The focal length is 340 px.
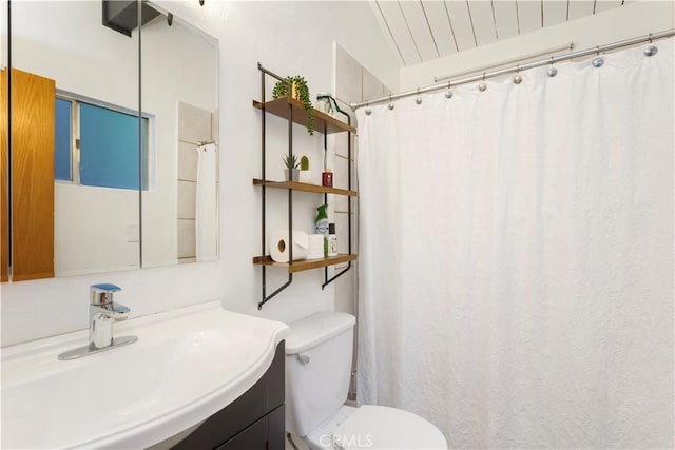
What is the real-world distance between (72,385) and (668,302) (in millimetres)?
1827

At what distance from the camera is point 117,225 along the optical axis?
0.89 metres

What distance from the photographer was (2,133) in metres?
0.70

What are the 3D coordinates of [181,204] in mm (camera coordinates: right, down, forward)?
(-472, -61, 1038)

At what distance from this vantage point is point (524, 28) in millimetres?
2021

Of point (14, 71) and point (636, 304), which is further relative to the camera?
point (636, 304)

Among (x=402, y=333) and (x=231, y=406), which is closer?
(x=231, y=406)

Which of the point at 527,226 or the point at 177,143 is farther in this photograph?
the point at 527,226

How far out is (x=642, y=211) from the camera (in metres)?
1.28

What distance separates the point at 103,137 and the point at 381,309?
1.43m

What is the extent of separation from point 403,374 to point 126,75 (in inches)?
65.6

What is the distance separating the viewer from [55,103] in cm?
79

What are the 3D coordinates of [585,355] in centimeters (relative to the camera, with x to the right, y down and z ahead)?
(100, 52, 137)

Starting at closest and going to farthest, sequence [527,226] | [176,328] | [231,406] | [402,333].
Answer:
[231,406]
[176,328]
[527,226]
[402,333]

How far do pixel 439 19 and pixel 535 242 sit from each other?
143 cm

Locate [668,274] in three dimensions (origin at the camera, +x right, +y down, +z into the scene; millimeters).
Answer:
(1202, 180, 1243)

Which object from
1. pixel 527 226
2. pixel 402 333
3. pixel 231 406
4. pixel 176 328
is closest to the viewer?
pixel 231 406

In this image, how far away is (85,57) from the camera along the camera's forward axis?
2.76 ft

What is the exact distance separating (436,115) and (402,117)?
0.17 metres

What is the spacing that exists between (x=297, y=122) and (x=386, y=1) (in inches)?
42.7

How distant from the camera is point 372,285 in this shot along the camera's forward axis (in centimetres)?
182

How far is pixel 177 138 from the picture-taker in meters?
1.03

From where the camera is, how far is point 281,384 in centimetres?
90
